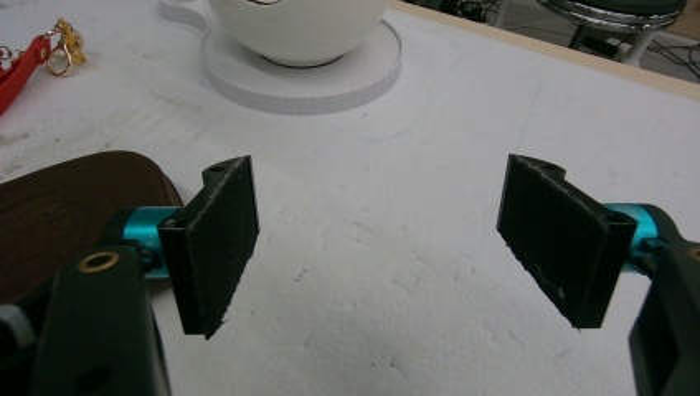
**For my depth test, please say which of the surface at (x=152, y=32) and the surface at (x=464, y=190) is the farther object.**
The surface at (x=152, y=32).

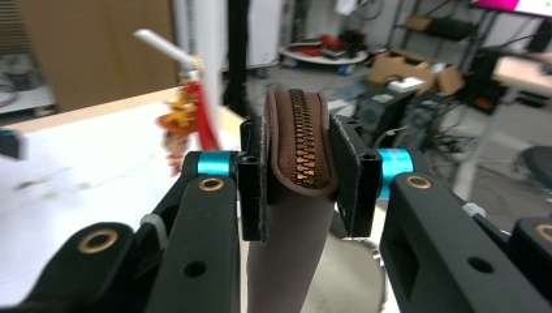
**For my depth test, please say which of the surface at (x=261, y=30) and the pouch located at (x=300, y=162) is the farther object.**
The surface at (x=261, y=30).

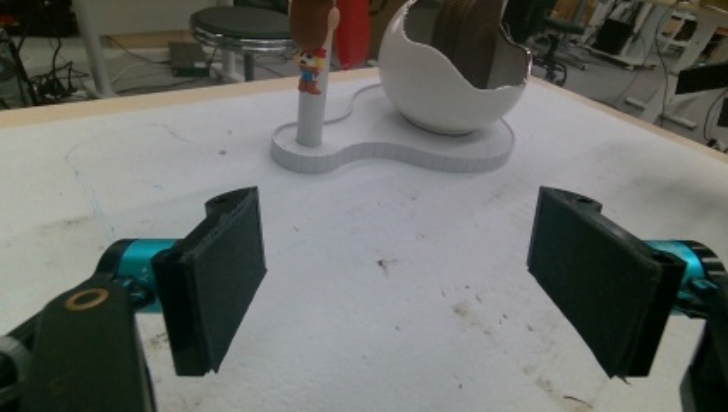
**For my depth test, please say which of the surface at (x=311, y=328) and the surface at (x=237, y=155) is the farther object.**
The surface at (x=237, y=155).

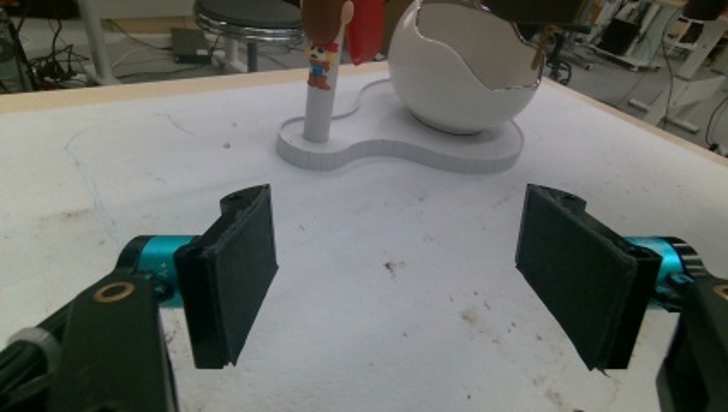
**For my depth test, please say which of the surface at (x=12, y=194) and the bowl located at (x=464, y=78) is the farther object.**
The bowl located at (x=464, y=78).

